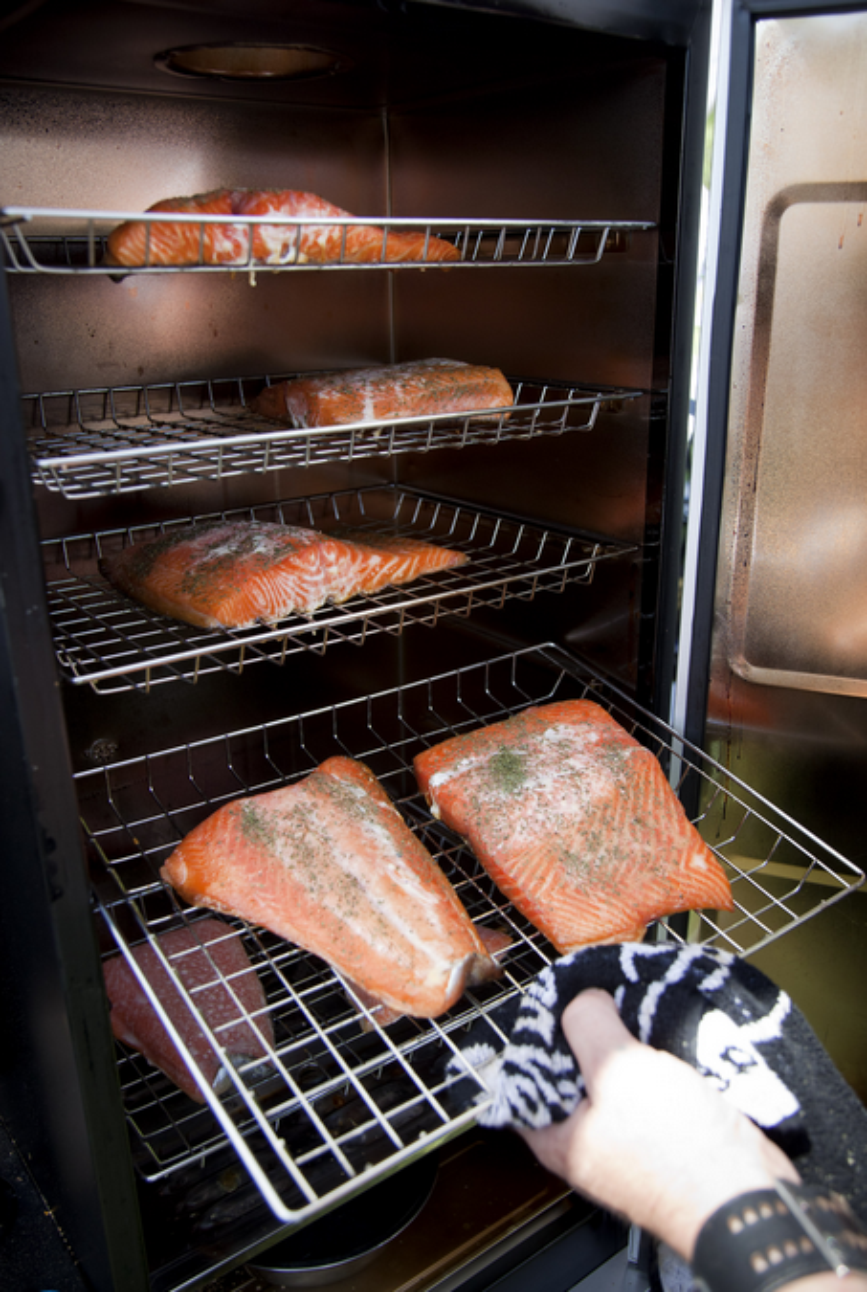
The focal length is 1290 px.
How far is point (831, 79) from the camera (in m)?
0.72
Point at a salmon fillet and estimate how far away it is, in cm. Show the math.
Location: (261, 571)
Opposite edges: (108, 579), (464, 559)
Apparent size = sqrt((464 - 108)^2 + (579 - 559)^2) = 357 px
Real size ≈ 22.8 cm
Distance = focal length * real size / apparent size = 1290 * 22.8 / 357 = 82.4 cm
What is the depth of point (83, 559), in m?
0.89
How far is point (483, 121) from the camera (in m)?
0.89
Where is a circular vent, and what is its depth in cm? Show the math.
Location: (249, 62)
Opposite edges: (155, 60), (345, 64)
Apparent size = sqrt((345 - 155)^2 + (64 - 60)^2) = 190 px
Real size ≈ 11.6 cm
Distance = focal length * real size / apparent size = 1290 * 11.6 / 190 = 78.8 cm
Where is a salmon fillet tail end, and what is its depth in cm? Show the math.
Location: (337, 887)
Opposite edges: (215, 814), (494, 975)
Apparent size = sqrt((494 - 215)^2 + (975 - 814)^2) = 322 px
Real size ≈ 18.4 cm
Distance = focal length * real size / apparent size = 1290 * 18.4 / 322 = 73.7 cm
